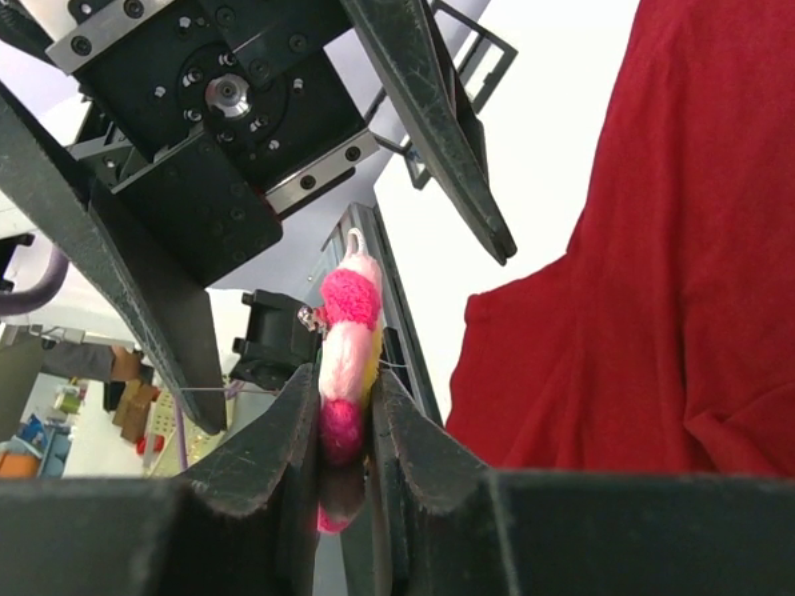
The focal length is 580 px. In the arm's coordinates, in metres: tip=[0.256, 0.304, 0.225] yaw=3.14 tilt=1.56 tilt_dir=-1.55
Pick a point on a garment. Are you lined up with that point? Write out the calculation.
Garment: at (708, 347)
Where the gripper would land if lowered vertically: (793, 515)
Offset right in the image ≈ -0.001 m
Offset up in the image ≈ 0.084 m
Image right, in the arm's axes = (cos(yaw), sin(yaw)) = (cos(3.14), sin(3.14)) = (-1.000, 0.002)
Image up, in the arm's axes = (-sin(yaw), cos(yaw)) = (-0.002, -1.000)
Move = offset right · image right + offset up · image up = -0.001 · (-1.000, 0.002) + 0.084 · (-0.002, -1.000) = (0.001, -0.084) m
Target = tip + move = (0.256, 0.304) + (0.001, -0.084) = (0.257, 0.220) m
Length of the move = √(0.001² + (-0.084)²) = 0.084 m
Lined up (within 0.02 m)? 0.084 ≥ 0.02, so no
